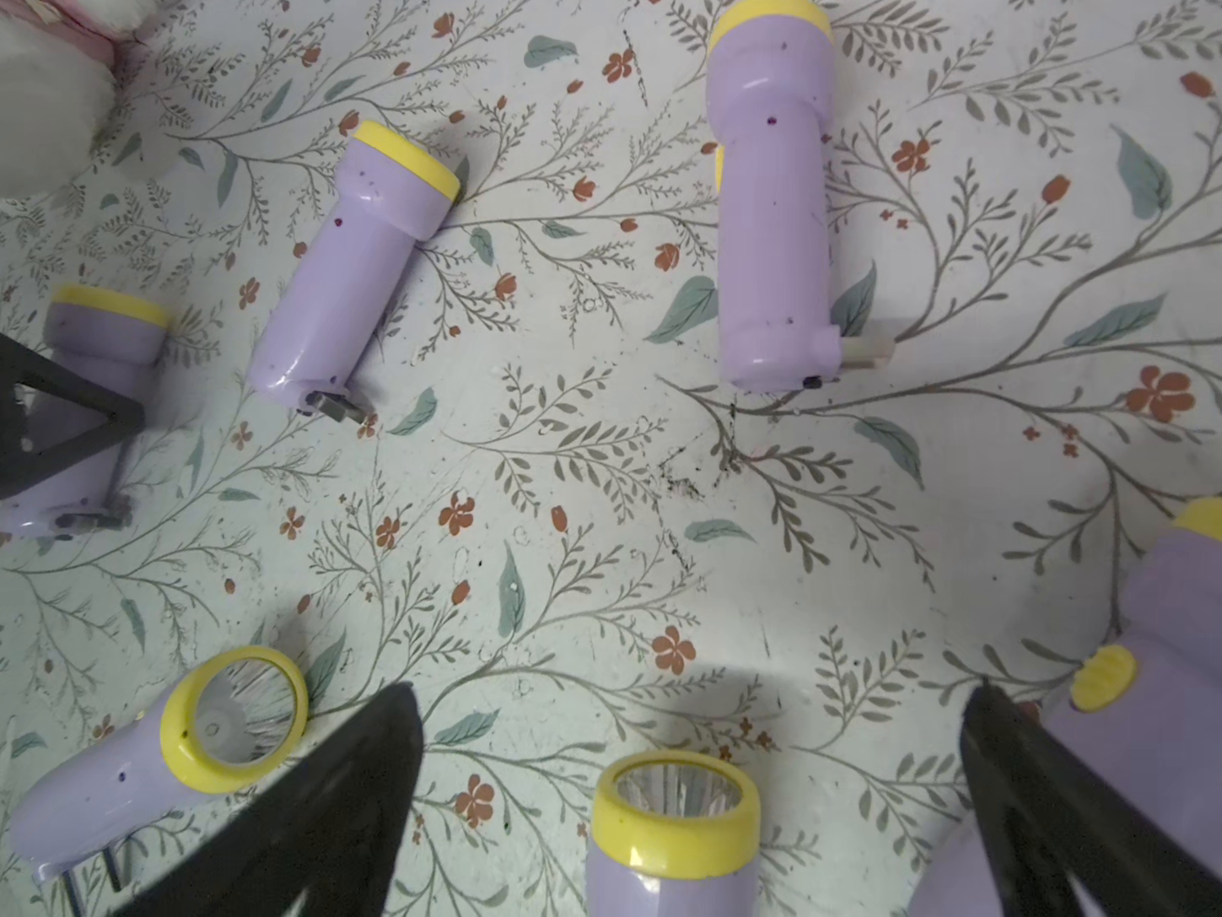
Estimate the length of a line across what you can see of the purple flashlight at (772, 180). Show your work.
True size ~ 12.4 cm
Edges: (738, 2), (813, 387)
Apparent size = sqrt((813 - 738)**2 + (387 - 2)**2) = 392 px
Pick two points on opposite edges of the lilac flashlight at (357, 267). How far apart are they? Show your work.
True size ~ 11.9 cm
Edges: (298, 410), (410, 141)
Apparent size = sqrt((410 - 298)**2 + (410 - 141)**2) = 291 px
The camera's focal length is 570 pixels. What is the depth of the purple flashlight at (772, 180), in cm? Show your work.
Distance from the camera = focal length * true size / apparent size = 570 * 12.4 / 392 = 18.0 cm
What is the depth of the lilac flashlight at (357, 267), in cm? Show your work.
Distance from the camera = focal length * true size / apparent size = 570 * 11.9 / 291 = 23.3 cm
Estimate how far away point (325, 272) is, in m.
0.245
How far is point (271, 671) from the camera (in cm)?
21.9
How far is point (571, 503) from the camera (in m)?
0.216
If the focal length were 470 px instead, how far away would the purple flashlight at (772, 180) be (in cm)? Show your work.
Distance from the camera = focal length * true size / apparent size = 470 * 12.4 / 392 = 14.9 cm
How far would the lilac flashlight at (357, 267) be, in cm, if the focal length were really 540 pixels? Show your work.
Distance from the camera = focal length * true size / apparent size = 540 * 11.9 / 291 = 22.1 cm
